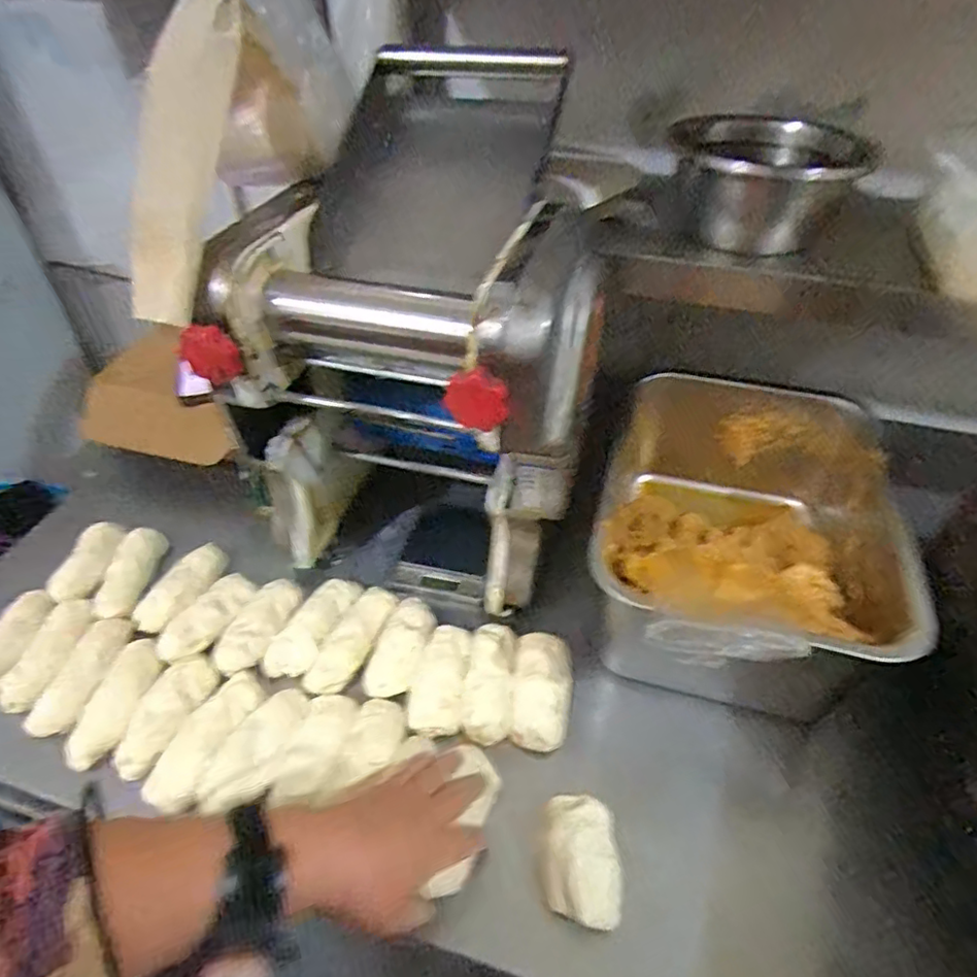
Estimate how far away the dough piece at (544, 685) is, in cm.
59.5
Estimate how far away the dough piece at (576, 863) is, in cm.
48.2
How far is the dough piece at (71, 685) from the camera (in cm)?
59.7
